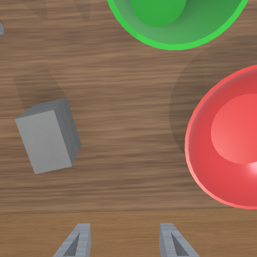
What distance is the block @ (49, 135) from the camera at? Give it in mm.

229

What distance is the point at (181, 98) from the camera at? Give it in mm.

269

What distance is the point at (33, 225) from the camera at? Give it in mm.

1288

